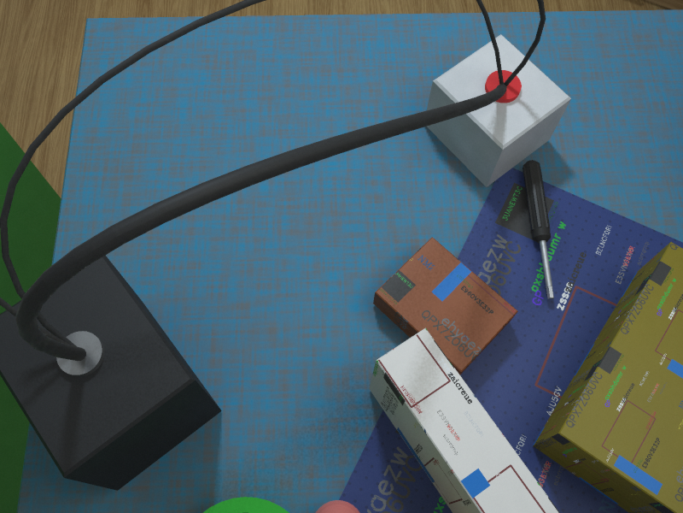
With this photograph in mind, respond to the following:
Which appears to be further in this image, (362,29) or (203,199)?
(362,29)

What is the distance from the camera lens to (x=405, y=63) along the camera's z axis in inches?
25.64

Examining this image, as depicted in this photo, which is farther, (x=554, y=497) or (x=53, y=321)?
(x=554, y=497)

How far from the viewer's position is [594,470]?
0.472m

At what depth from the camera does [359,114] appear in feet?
2.064

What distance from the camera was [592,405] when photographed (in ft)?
1.520

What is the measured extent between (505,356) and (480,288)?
5.9cm

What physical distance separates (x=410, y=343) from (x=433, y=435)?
0.197 ft

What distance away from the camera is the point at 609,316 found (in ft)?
1.825

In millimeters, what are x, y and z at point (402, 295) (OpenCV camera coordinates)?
(47, 30, 532)

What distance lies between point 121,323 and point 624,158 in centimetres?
44.8

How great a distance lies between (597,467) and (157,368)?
0.969 feet

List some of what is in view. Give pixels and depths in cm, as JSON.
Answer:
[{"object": "screwdriver", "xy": [539, 215], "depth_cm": 57.3}]

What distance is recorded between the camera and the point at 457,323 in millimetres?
523

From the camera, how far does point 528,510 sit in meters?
0.413

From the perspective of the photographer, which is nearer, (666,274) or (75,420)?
(75,420)

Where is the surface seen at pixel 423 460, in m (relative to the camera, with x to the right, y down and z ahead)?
(0.058, 0.144, 0.491)

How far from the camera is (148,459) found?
1.615ft
